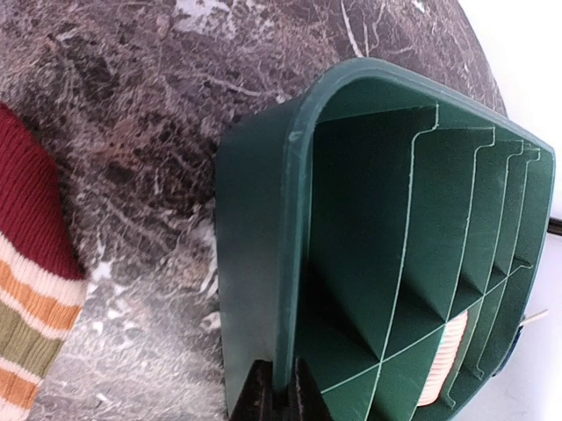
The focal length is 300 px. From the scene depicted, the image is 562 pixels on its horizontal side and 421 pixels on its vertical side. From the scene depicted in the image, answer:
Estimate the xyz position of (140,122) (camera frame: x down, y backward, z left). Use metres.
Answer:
(-0.038, -0.117, 0.057)

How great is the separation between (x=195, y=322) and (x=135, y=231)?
0.192 feet

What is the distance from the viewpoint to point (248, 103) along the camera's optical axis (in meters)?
0.141

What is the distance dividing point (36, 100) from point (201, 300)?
0.405 ft

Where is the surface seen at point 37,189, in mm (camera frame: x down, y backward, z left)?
(-8, -87, 86)

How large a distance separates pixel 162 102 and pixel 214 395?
0.169 m

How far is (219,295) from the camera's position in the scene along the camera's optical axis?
14.6cm

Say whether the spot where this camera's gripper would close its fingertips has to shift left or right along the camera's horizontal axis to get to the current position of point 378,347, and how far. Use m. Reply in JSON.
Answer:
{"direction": "right", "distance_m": 0.046}

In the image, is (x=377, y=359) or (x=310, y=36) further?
(x=310, y=36)

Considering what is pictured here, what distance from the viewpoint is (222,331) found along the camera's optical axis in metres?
0.151

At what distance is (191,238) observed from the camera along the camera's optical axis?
13.9 cm

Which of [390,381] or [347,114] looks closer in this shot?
[347,114]

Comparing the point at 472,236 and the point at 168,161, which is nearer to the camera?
the point at 168,161

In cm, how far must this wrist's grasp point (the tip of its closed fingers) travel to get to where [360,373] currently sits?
4.9

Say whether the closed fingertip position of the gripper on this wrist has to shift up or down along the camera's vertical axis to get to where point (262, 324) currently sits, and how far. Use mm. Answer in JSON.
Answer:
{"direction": "up", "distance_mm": 18}

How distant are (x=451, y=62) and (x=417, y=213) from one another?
17.7cm

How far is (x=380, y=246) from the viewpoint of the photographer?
123mm

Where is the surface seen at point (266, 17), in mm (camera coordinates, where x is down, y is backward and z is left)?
(-102, -135, 4)

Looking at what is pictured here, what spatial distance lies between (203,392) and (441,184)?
18.6 centimetres

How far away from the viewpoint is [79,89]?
10.1 centimetres

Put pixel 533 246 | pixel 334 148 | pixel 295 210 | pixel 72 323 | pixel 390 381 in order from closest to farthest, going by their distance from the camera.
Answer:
pixel 295 210 < pixel 72 323 < pixel 334 148 < pixel 390 381 < pixel 533 246

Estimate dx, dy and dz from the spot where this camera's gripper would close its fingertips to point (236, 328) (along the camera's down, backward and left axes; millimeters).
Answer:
(-3, -31, 18)

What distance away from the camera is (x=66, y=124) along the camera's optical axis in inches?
3.97

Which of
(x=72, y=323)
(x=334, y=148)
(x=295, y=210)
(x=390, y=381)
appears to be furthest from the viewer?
(x=390, y=381)

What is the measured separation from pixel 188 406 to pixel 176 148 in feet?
0.497

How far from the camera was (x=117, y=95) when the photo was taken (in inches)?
4.31

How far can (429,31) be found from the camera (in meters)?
0.205
